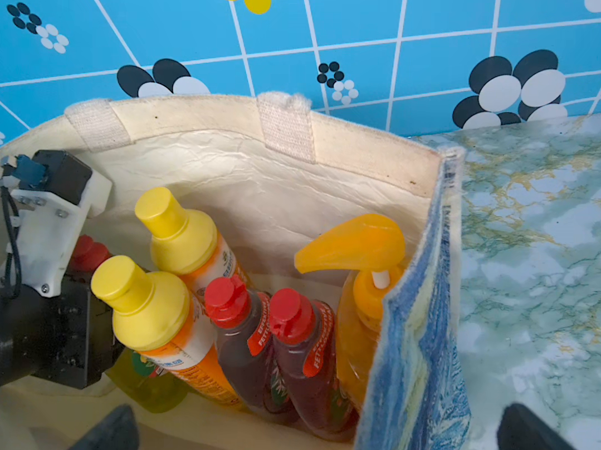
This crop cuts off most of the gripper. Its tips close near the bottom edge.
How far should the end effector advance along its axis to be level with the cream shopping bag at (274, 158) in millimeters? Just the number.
165

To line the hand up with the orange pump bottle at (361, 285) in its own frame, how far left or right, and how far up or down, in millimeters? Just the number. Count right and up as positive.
(+29, -43)

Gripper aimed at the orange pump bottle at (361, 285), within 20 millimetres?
No

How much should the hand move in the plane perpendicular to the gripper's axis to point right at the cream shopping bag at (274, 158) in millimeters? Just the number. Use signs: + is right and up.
(-24, +11)

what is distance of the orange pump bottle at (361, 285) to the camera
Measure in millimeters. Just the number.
216

